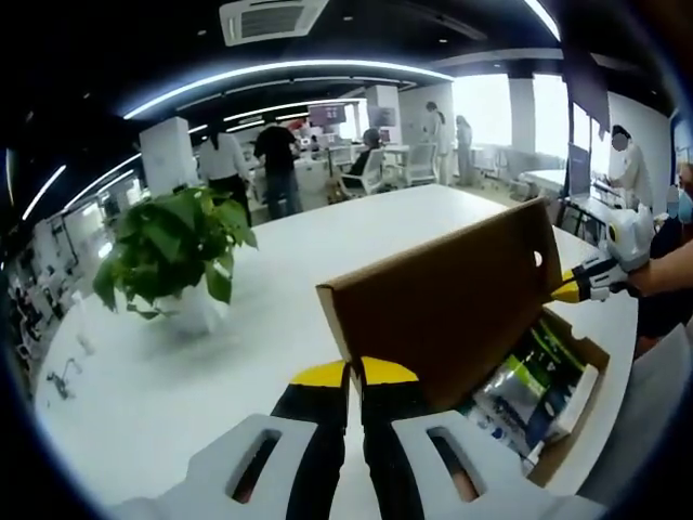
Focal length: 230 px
measured depth of the spot at pixel [308, 302]: 470 millimeters.
the spot at pixel [302, 349] depth from viewpoint: 363 millimeters.
depth of the spot at pixel [282, 128]: 2268 millimeters.
